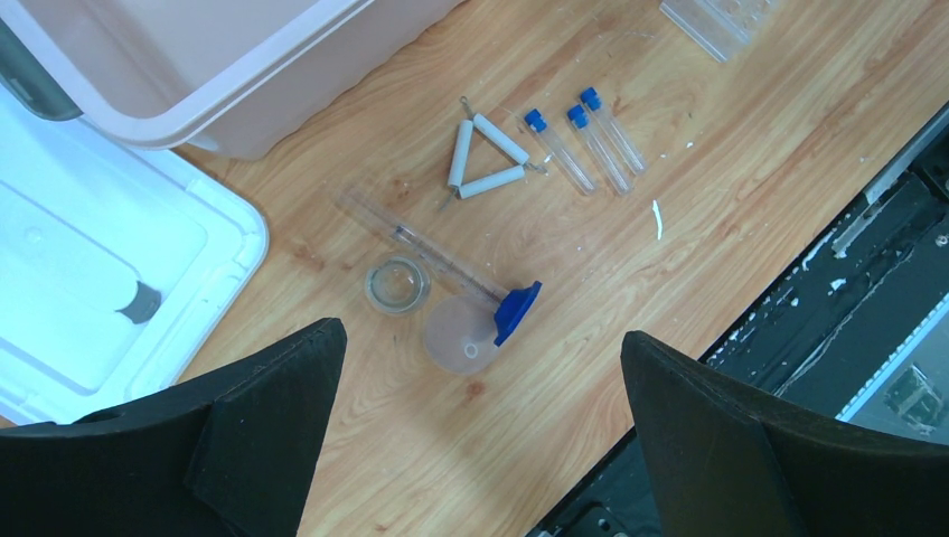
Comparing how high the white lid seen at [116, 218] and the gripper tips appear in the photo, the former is higher.
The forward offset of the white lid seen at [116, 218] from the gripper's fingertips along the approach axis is 17.7cm.
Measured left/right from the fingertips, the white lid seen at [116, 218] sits 28.0cm to the left.
